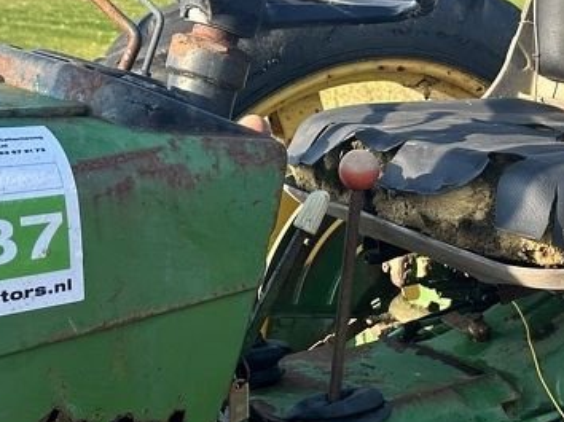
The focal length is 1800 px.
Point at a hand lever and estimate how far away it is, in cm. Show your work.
Position in the image: (357, 190)
Edges: (332, 398), (360, 148)
Span in pixels = sqrt((360 - 332)^2 + (398 - 148)^2) = 252 px
True span: about 25.0 cm
Depth = focal length * true span / span in pixels = 1800 * 25.0 / 252 = 178.6 cm
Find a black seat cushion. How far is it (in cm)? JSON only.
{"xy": [528, 171], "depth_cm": 200.3}
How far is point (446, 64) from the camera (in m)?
2.790
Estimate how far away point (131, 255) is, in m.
1.558
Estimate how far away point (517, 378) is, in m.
2.019
